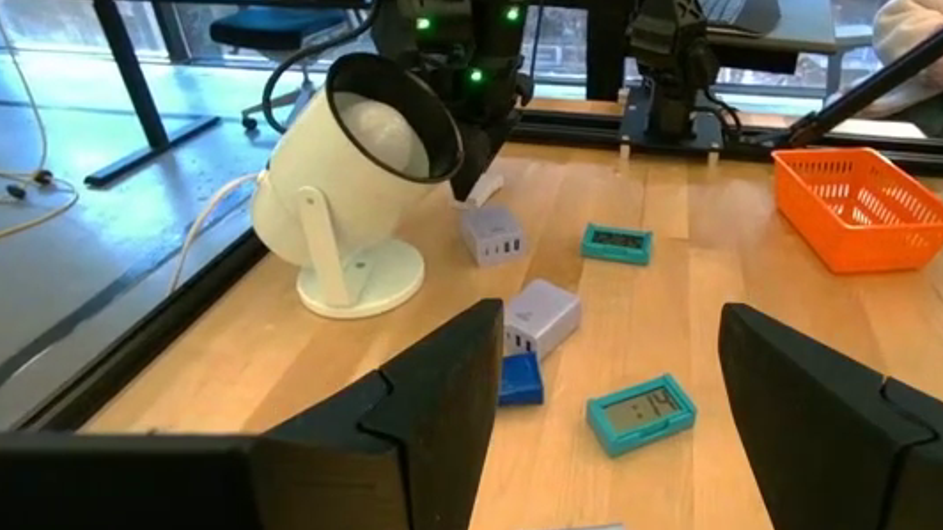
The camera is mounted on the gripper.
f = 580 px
After turning the printed photo 360 degrees, which side of the white lamp is the small block at (522, 385) on, left or right? -> right
Picture a shutter sliding down over the image from the top. Which gets covered first: the white lamp or the small block at (522, 385)? -> the white lamp
Turn the picture a full 360 degrees. Is the small block at (522, 385) now to the right or left of the white lamp? -> right
Ranking the objects by how close they appear to the image's bottom edge, closest first, does the small block at (522, 385) rank above the white lamp? -> yes
